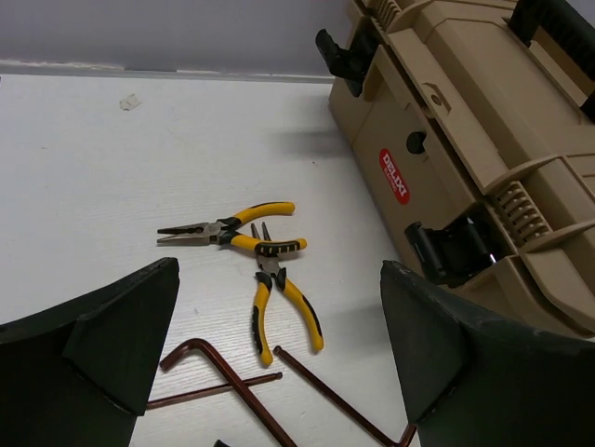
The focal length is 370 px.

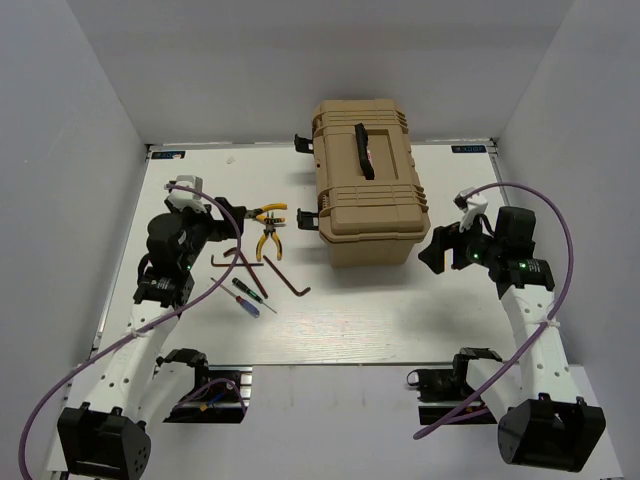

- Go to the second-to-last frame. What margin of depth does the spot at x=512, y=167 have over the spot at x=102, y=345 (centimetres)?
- 19.8 centimetres
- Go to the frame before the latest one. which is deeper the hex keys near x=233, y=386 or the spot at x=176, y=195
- the spot at x=176, y=195
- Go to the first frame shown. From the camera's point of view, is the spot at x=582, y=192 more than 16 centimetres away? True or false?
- true
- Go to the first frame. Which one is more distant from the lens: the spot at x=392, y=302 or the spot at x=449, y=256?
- the spot at x=449, y=256
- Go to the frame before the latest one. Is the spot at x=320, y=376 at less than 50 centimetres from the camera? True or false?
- true
